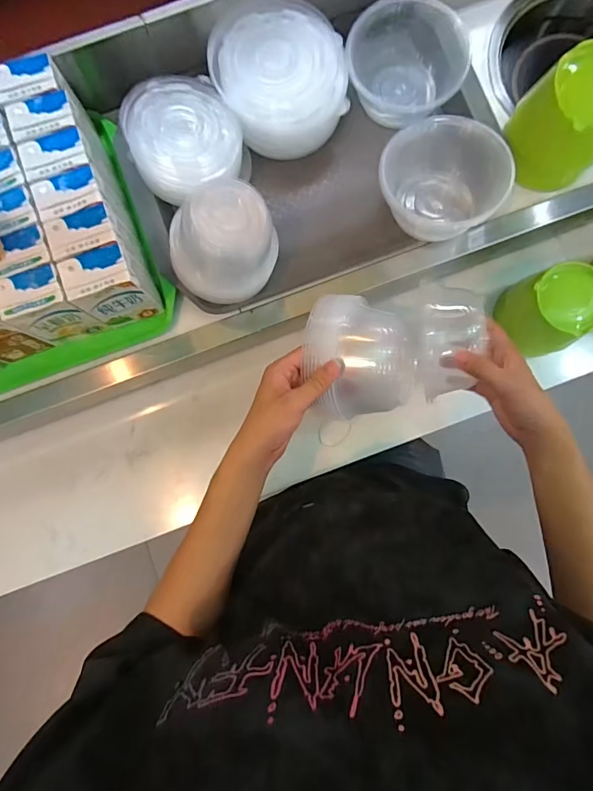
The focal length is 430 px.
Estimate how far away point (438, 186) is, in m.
0.452
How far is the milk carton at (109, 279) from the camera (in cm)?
46.3
